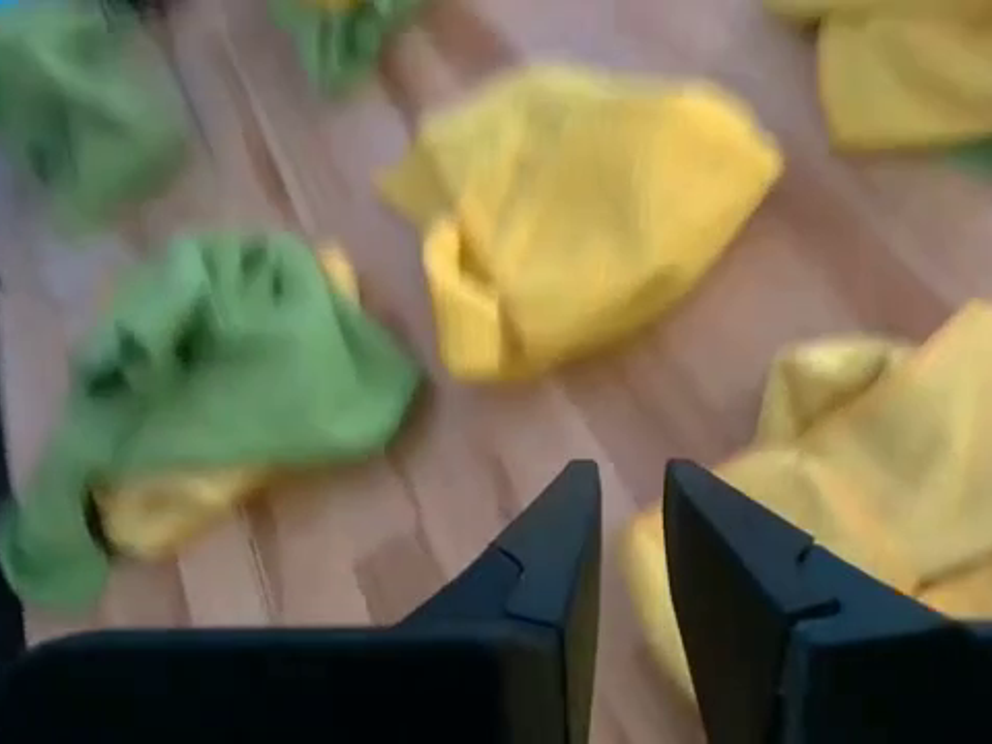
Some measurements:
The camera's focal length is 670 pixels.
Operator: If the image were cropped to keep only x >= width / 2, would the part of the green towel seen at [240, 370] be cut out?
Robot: yes
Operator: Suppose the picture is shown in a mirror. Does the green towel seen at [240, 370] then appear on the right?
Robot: yes
